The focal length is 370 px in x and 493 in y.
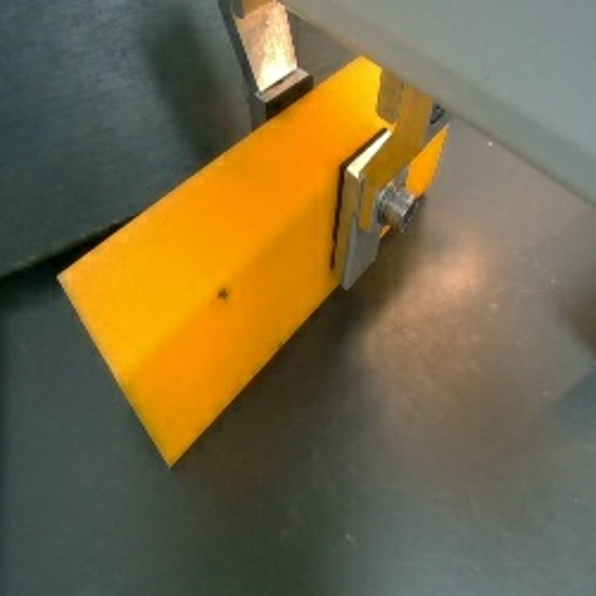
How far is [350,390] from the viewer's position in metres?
0.132

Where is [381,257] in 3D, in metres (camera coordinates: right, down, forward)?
(0.037, -0.013, 0.165)

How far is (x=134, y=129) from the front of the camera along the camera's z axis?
0.169 metres

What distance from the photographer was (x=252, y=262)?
99 millimetres

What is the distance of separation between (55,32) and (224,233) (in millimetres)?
127

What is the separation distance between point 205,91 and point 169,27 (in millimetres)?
26

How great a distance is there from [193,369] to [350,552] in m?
0.059

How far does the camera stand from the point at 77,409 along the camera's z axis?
0.130 m

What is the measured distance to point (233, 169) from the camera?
0.110 metres

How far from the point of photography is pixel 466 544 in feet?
0.347

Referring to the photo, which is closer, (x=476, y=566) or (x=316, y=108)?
(x=476, y=566)

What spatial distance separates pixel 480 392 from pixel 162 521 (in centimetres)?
11.0

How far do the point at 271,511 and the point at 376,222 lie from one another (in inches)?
2.88

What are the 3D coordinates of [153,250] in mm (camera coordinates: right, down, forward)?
(-37, -9, 95)

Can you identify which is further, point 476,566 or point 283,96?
point 283,96

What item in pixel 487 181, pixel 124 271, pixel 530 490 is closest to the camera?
pixel 124 271

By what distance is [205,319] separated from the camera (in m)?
0.093

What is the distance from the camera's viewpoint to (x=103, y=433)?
0.411ft

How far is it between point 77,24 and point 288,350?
14.2 centimetres

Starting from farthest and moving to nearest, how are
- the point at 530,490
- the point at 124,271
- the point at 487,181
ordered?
the point at 487,181 > the point at 530,490 > the point at 124,271

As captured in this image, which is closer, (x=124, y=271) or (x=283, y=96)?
(x=124, y=271)

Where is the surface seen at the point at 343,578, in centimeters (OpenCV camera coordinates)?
(1.2, 5.8, 10.2)

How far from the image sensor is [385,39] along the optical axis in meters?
0.061
